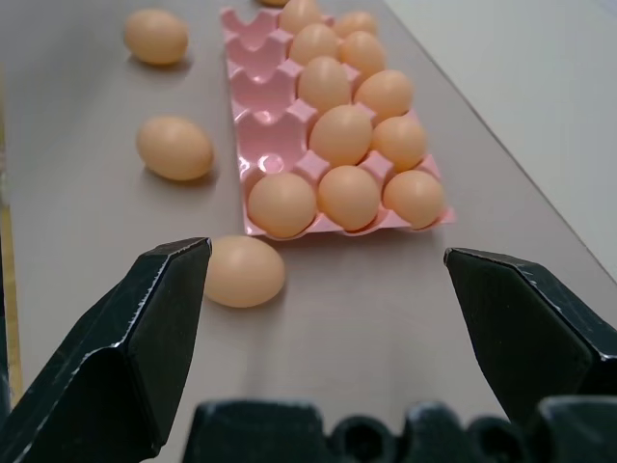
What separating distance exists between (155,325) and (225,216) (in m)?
0.185

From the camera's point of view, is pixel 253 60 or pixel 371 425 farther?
pixel 253 60

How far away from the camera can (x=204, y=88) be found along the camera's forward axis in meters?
0.308

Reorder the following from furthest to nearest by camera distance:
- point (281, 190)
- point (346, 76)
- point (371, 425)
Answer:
point (346, 76)
point (281, 190)
point (371, 425)

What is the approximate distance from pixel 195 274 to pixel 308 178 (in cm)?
15.8

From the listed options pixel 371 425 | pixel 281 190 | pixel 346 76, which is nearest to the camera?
pixel 371 425

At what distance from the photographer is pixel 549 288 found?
0.222 feet

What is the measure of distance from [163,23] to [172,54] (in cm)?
2.2

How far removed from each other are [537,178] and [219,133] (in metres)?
0.265

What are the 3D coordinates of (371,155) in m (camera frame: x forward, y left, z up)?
(0.256, -0.045, 0.050)

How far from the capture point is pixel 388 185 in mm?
245

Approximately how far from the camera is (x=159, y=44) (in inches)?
11.39

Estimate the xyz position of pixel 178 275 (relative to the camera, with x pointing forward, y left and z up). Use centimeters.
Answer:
(7.5, 2.5, -0.9)

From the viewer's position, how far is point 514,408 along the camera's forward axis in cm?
7.5

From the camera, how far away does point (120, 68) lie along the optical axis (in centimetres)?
30.2

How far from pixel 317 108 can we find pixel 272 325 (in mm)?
154

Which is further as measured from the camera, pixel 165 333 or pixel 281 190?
pixel 281 190

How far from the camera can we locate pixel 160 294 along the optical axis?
67 mm

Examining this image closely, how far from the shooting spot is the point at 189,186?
0.252 metres

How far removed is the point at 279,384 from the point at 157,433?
138mm

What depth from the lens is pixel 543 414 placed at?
0.049m

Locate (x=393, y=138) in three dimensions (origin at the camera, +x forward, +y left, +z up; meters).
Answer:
(0.254, -0.059, 0.062)

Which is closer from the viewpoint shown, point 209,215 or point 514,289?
point 514,289
